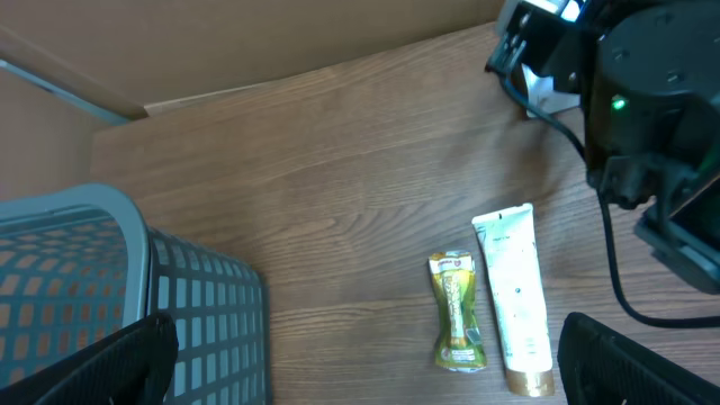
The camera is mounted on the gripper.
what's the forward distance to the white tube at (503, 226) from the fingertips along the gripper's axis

Estimated 316 millimetres.

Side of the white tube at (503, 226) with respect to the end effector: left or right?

Right!

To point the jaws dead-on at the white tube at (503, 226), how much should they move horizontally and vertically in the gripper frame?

Go 172 millimetres to the right and 149 millimetres down.

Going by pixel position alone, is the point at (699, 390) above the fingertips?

No.

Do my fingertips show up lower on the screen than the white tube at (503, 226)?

Yes.

